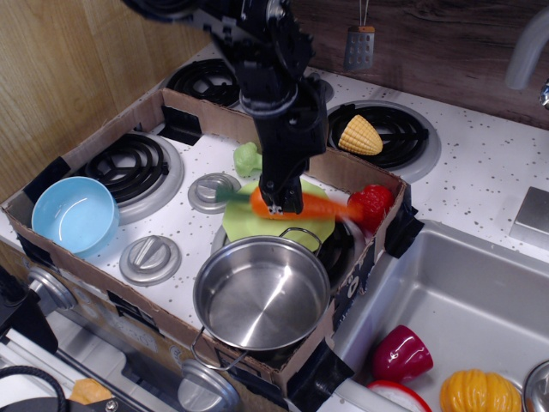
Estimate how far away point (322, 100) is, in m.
0.348
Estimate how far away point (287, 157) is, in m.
0.370
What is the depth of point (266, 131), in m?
0.357
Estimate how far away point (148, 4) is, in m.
0.226
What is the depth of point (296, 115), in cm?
34.1
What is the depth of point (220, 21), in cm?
25.8
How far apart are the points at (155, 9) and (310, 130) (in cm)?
14.9
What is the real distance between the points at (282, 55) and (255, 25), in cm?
3.1
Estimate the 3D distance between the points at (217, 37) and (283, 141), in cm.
9.1
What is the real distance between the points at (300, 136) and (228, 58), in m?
0.071
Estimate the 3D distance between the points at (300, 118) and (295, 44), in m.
0.049
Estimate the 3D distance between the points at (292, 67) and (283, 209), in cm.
10.2
